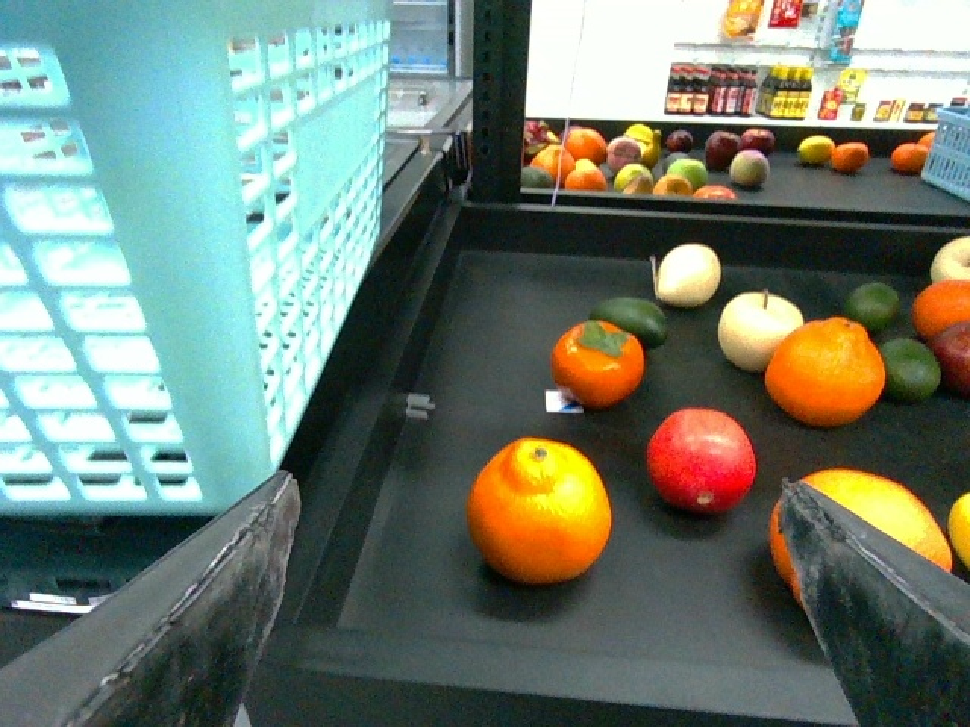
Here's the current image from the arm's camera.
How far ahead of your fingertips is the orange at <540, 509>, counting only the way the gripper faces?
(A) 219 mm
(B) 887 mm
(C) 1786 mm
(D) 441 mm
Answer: A
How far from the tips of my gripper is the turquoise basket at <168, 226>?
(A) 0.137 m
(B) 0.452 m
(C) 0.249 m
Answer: A
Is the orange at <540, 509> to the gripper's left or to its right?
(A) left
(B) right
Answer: B
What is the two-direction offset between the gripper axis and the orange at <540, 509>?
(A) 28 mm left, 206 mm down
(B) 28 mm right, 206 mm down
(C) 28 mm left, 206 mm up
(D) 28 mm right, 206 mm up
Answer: B
